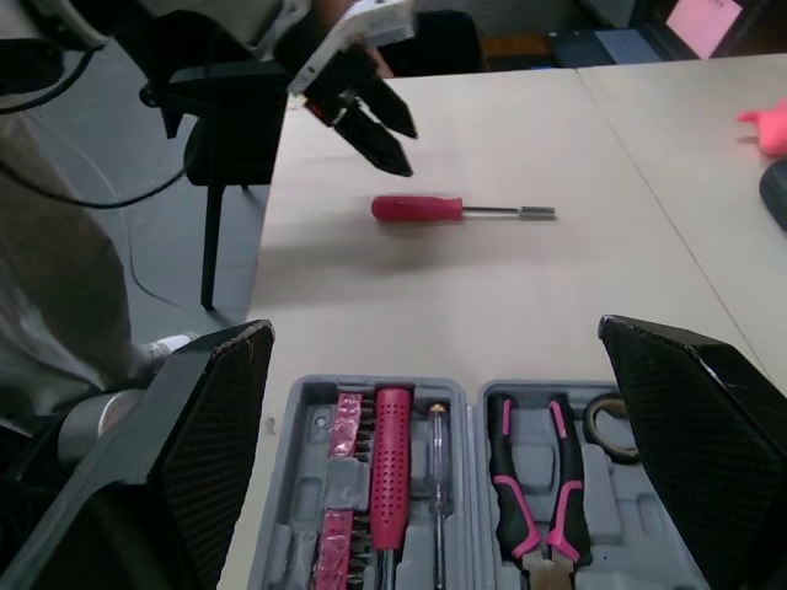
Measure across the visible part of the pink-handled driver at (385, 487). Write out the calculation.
Physical span ≈ 2.2 cm
Endpoints: (372, 487), (409, 489)
Apparent span = √((409 − 372)² + (489 − 487)²) = 37 px
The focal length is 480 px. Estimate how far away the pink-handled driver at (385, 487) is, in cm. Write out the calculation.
Distance from the camera = focal length × physical span / apparent span = 480 × 2.2 / 37 = 28.5 cm
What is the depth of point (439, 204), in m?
0.456
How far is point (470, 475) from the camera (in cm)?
29.6
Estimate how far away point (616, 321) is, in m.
0.098
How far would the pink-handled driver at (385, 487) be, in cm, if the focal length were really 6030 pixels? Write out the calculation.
Distance from the camera = focal length × physical span / apparent span = 6030 × 2.2 / 37 = 358.5 cm
